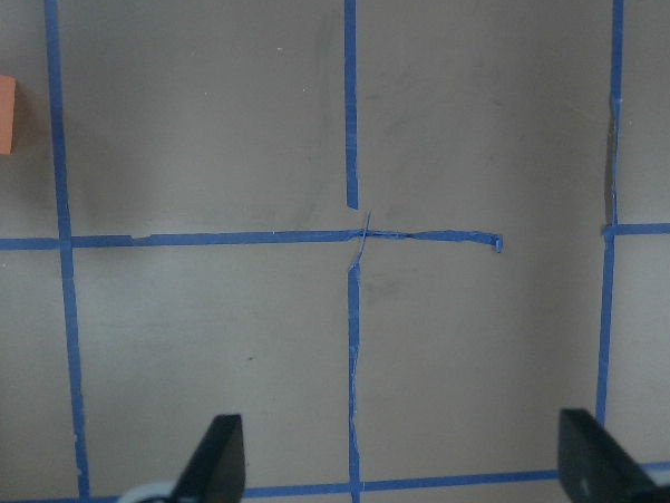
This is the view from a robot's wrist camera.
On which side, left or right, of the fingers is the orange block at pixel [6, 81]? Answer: left
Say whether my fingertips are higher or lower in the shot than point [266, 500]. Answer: higher
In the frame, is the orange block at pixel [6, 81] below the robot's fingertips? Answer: no
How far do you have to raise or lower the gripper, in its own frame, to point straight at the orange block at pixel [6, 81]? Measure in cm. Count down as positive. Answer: -15.4
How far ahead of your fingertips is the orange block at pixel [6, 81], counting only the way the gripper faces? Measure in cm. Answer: 26.4
